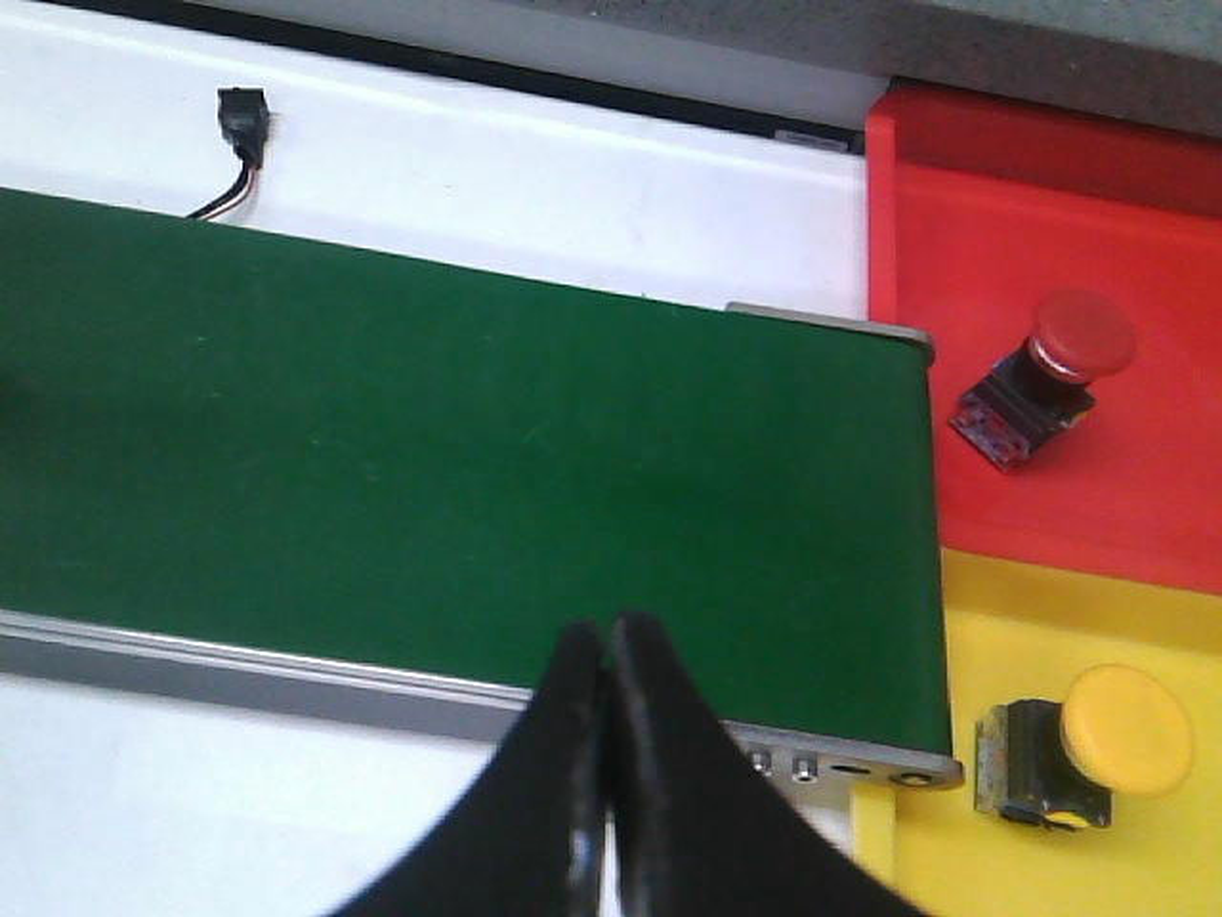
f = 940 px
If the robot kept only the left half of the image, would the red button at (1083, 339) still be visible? no
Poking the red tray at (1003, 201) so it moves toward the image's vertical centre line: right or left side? right
